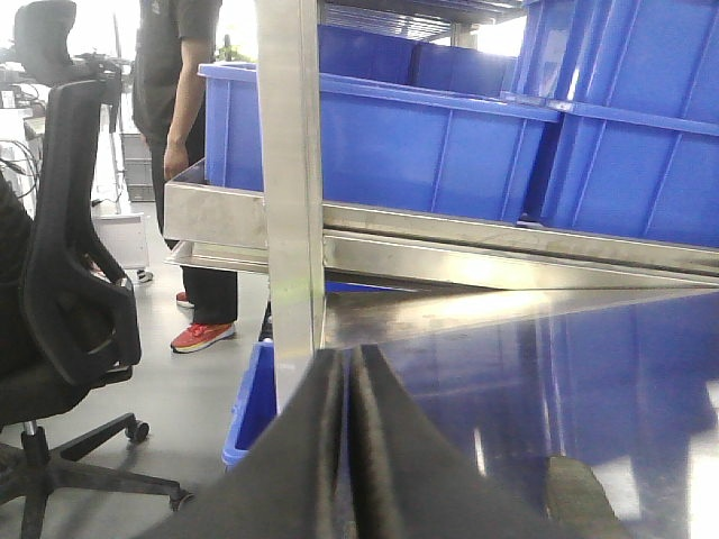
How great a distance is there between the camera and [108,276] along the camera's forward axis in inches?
46.35

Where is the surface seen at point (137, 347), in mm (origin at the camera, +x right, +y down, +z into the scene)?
(-425, 207, 1141)

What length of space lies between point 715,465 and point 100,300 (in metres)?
1.027

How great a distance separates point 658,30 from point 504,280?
0.353 metres

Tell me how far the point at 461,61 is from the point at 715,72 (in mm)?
582

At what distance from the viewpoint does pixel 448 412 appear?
426 mm

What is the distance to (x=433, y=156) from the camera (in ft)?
2.462

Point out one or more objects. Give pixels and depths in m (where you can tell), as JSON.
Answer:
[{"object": "office chair", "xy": [69, 281], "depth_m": 1.074}, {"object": "standing person", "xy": [185, 134]}]

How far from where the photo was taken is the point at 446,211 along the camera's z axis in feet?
2.550

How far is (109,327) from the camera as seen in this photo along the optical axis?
1.123 metres

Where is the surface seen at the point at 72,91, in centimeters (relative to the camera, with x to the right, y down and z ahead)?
(-49.7, -28.3, 101.8)

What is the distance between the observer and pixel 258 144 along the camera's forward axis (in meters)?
0.732

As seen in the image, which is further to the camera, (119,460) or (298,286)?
(119,460)

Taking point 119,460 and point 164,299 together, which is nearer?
point 119,460

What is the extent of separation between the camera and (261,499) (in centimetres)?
6.6

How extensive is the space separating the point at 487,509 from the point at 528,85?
34.56 inches

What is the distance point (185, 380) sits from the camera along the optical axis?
1.924 m

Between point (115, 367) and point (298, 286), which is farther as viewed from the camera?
point (115, 367)
